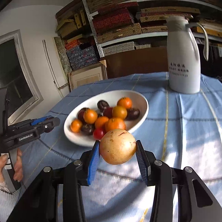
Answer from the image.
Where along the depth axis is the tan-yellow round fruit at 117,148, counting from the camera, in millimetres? Roughly 100 millimetres.
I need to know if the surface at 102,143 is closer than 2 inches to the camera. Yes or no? No.
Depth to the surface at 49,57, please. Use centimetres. Roughly 118.4 centimetres.
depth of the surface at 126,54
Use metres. Roughly 1.075 metres.
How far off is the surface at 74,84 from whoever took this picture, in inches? Roughly 58.2 inches.
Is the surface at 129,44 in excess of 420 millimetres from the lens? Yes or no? Yes.
